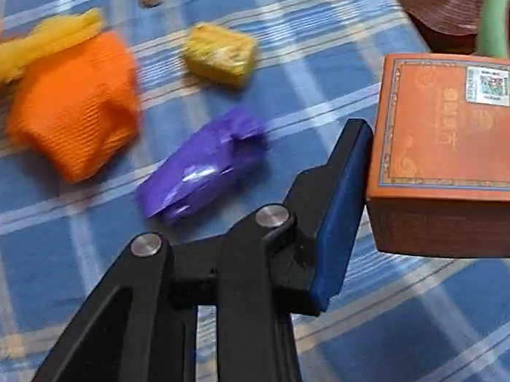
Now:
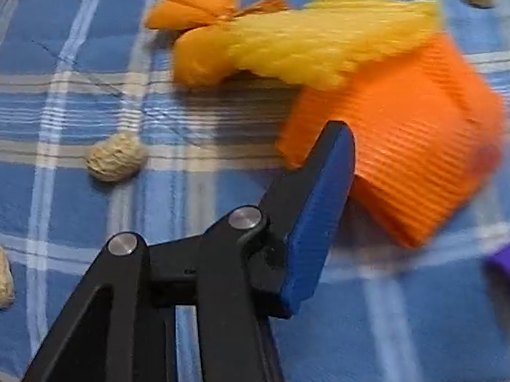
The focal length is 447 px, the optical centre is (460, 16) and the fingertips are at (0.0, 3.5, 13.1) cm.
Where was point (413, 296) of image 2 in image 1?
[96, 225]
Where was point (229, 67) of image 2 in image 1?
out of view
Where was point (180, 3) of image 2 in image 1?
out of view
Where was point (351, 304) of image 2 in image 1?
[62, 236]
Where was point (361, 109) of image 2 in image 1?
[39, 92]
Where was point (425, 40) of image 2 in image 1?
[86, 38]
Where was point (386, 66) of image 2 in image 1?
[57, 60]
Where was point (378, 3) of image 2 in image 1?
[67, 19]
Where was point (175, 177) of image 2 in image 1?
out of view
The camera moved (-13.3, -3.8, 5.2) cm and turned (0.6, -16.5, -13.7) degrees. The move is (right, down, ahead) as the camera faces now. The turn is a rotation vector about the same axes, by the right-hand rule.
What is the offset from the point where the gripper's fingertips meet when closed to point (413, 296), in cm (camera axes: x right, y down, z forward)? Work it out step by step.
In image 1: (96, 225)
Lens distortion: too large to triangulate
Depth ≈ 14.0 cm
Right of the camera ≈ -1.7 cm
Down from the camera ≈ 10.3 cm
Offset = (right, down, depth) - fingertips = (-1.7, 10.3, 14.0) - (0.0, 3.5, 13.1) = (-1.7, 6.8, 0.9) cm
Between the fingers? no
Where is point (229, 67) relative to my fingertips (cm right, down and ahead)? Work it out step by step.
In image 1: out of view, so can't triangulate
Depth ≈ 16.5 cm
Right of the camera ≈ -9.5 cm
Down from the camera ≈ 2.1 cm
Offset = (right, down, depth) - fingertips = (-9.5, 2.1, 16.5) - (0.0, 3.5, 13.1) = (-9.5, -1.4, 3.4) cm
Between the fingers? no
